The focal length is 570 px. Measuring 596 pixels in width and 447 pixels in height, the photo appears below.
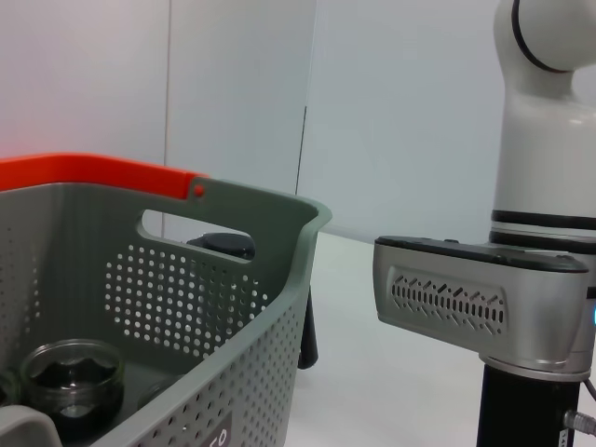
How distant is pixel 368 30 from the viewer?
885 millimetres

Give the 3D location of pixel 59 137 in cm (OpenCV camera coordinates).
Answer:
(-20.1, -7.8, 49.3)

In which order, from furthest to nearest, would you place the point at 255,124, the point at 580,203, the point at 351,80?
the point at 351,80 → the point at 255,124 → the point at 580,203

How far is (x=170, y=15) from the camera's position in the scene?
1.932 ft

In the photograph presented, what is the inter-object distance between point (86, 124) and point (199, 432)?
34.4 cm

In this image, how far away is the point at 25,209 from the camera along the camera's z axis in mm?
453

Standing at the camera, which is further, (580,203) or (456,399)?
(456,399)

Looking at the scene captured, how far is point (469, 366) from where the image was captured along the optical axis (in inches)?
23.29

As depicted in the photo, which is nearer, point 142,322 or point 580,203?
point 580,203

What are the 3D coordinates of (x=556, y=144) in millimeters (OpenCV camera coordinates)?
(139, -44, 302)

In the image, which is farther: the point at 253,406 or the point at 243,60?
the point at 243,60

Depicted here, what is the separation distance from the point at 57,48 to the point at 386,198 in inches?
23.17

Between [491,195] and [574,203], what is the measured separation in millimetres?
581

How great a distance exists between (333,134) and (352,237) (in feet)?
0.586

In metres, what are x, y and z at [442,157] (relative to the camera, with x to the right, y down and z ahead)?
(0.233, -0.108, 0.879)

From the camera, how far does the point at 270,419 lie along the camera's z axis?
0.372m

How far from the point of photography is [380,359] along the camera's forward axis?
0.583 m

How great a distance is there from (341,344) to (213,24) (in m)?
0.391

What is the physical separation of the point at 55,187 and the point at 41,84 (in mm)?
84

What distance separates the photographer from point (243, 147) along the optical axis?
792mm

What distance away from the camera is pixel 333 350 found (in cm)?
59.2

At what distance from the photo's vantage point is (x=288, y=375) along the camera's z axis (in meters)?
0.392

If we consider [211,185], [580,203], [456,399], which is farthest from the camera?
[456,399]
